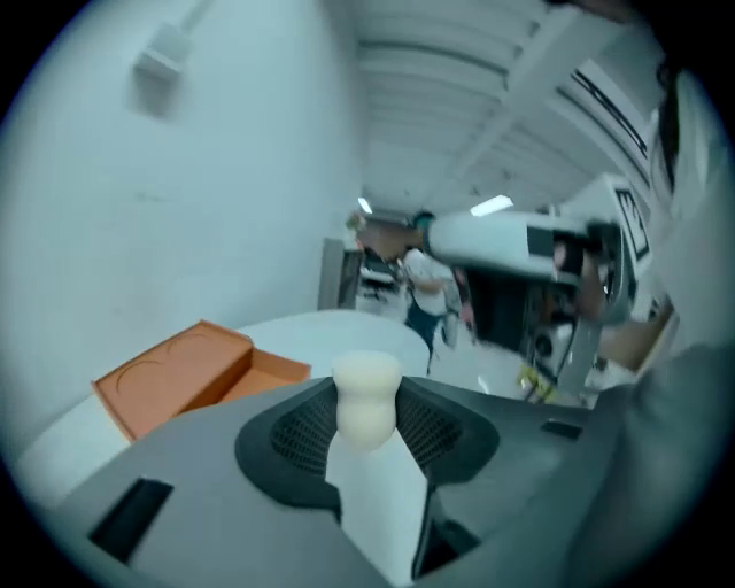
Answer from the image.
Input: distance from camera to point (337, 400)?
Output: Approximately 92 millimetres
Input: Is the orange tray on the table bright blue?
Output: No, the tray is orange.
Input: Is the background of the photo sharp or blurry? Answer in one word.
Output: Blurry
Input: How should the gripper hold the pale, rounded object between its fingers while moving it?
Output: Gently but securely
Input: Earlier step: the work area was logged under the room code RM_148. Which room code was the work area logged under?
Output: RM_148
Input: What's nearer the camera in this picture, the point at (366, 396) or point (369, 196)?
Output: The point at (366, 396)
